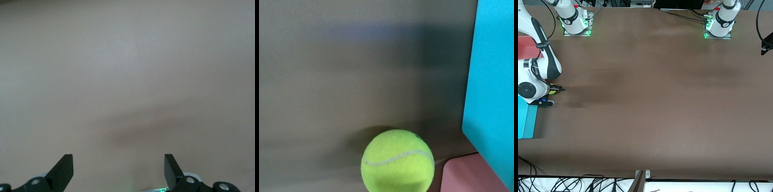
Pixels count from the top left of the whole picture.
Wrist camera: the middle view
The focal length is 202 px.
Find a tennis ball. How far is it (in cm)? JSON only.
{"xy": [397, 166], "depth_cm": 15.8}
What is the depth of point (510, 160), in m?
0.144
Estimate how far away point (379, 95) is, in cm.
17.0
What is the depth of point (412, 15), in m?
0.147
